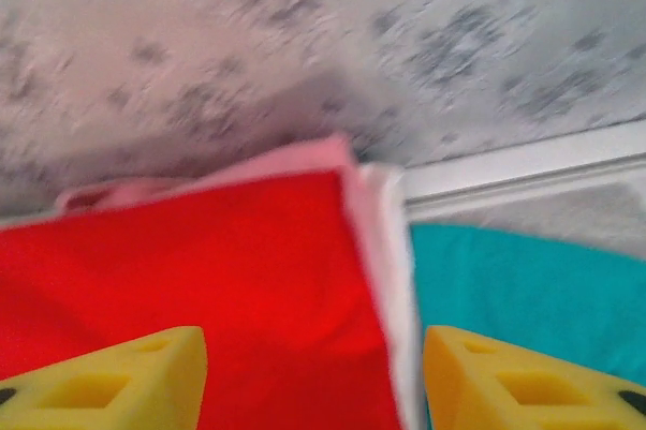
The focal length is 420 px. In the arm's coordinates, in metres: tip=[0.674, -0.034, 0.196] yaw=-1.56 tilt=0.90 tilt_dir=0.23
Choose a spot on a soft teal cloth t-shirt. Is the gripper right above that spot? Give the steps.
Soft teal cloth t-shirt: pixel (563, 300)
Where the gripper would land: (370, 365)
Error right in the image: about 0.093 m
Error up in the image: about 0.033 m
Image right, in the arm's axes = (cos(yaw), sin(yaw)) = (cos(-1.56), sin(-1.56)) = (0.011, -1.000)
Image up, in the arm's axes = (-sin(yaw), cos(yaw)) = (1.000, 0.011)
Move = error right * image right + error up * image up = 0.093 * (0.011, -1.000) + 0.033 * (1.000, 0.011) = (0.034, -0.093) m
Target = tip + move = (0.674, -0.034) + (0.034, -0.093) = (0.708, -0.127) m
Distance to move = sqrt(0.034^2 + (-0.093)^2) = 0.099 m
Lined up (within 0.02 m)? 0.099 >= 0.02, so no
